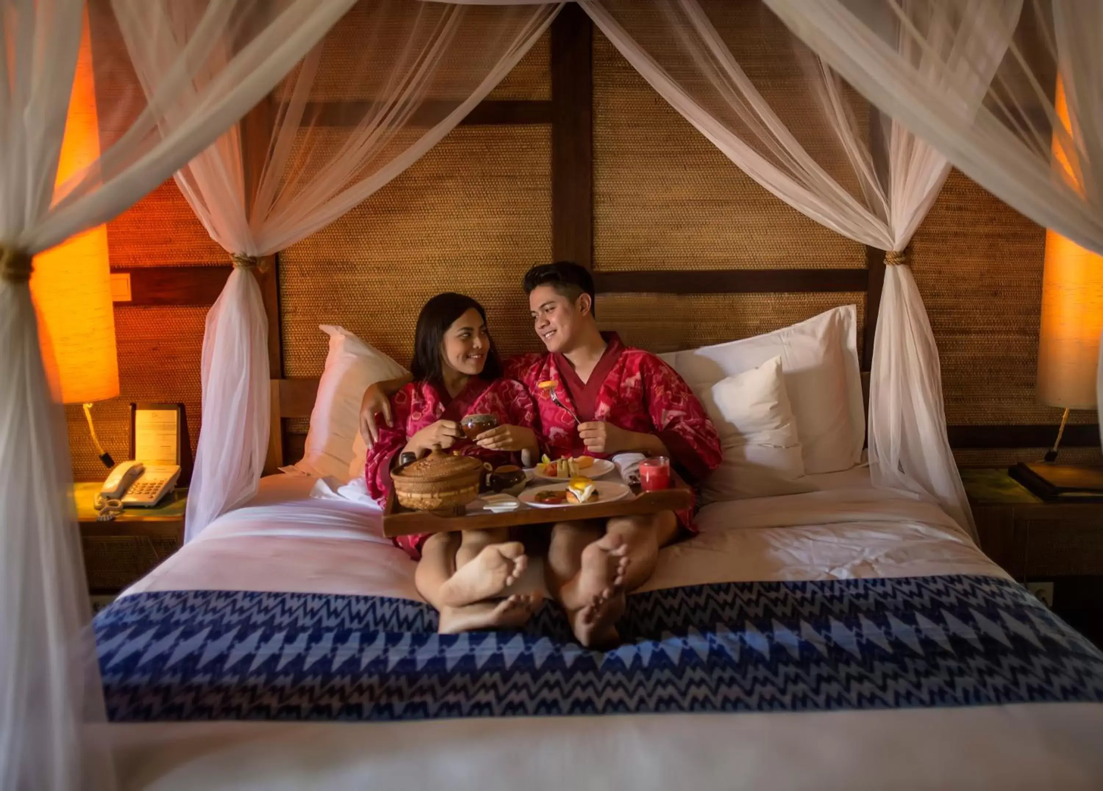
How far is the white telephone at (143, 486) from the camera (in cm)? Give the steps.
Edge pixels: (103, 484), (176, 483)
Real size across the line of sight ≈ 23.8 cm
Size in pixels = sqrt((176 - 103)^2 + (484 - 483)^2) = 73 px
Focal length ≈ 840 px
Distance from the camera = focal length * real size / size in pixels = 840 * 23.8 / 73 = 273.9 cm
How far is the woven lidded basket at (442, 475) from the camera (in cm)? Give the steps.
Edge pixels: (390, 474), (482, 474)
Real size across the line of sight ≈ 21.9 cm
Size in pixels = 482 - 390 = 92 px
Distance from the camera = focal length * real size / size in pixels = 840 * 21.9 / 92 = 200.0 cm
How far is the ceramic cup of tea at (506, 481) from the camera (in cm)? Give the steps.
Edge pixels: (486, 479), (527, 479)
Real size across the line of sight ≈ 10.7 cm
Size in pixels = 527 - 486 = 41 px
Distance from the camera = focal length * real size / size in pixels = 840 * 10.7 / 41 = 219.2 cm
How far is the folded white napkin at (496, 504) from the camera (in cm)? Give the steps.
Edge pixels: (467, 506), (519, 502)
Real size across the line of sight ≈ 12.9 cm
Size in pixels = sqrt((519 - 467)^2 + (506 - 502)^2) = 52 px
Distance from the camera = focal length * real size / size in pixels = 840 * 12.9 / 52 = 208.4 cm
